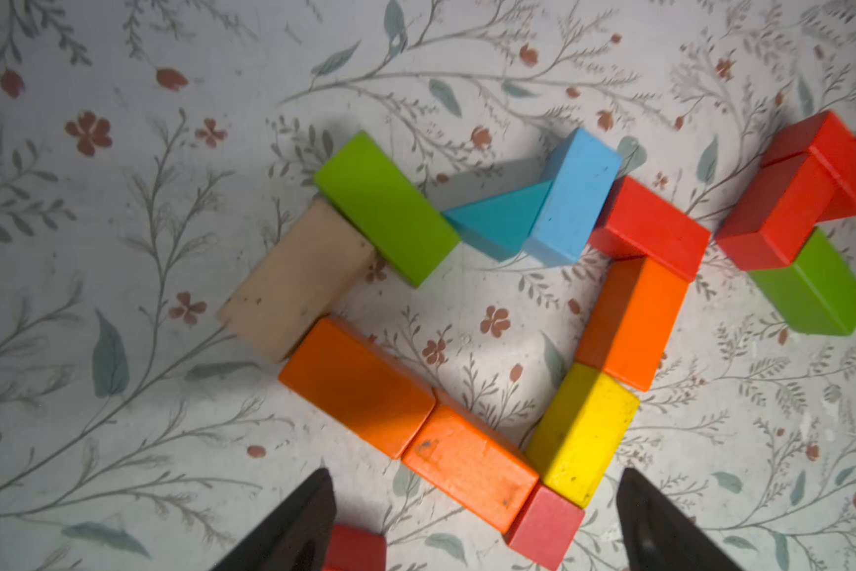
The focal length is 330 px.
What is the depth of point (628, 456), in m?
0.199
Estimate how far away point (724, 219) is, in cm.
21.6
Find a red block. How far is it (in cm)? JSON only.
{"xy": [640, 227], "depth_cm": 16.8}
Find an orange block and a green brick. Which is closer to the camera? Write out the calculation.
Orange block: pixel (633, 316), depth ~ 16.6 cm
Green brick: pixel (360, 180), depth ~ 13.8 cm
Compare the depths: 13.8 < 16.6
Answer: green brick
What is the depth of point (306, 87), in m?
0.161
